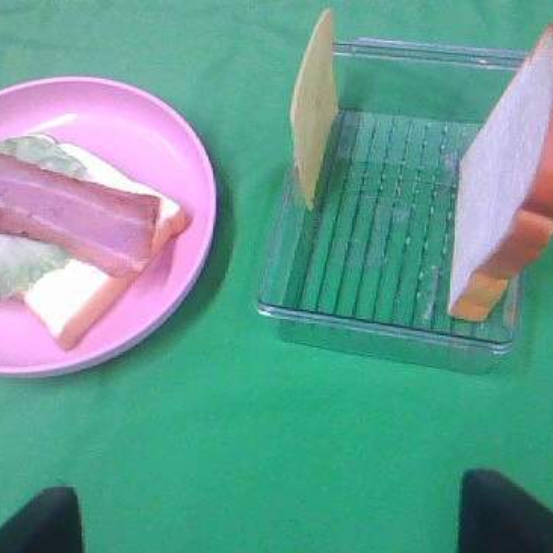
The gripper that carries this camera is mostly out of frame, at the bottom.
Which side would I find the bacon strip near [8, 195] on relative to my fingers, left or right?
Left.
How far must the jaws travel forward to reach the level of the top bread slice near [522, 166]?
24.4 centimeters.
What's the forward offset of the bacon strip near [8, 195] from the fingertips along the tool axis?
35.4 centimeters.
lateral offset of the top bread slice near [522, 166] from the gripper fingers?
Right: 12.4 centimeters.
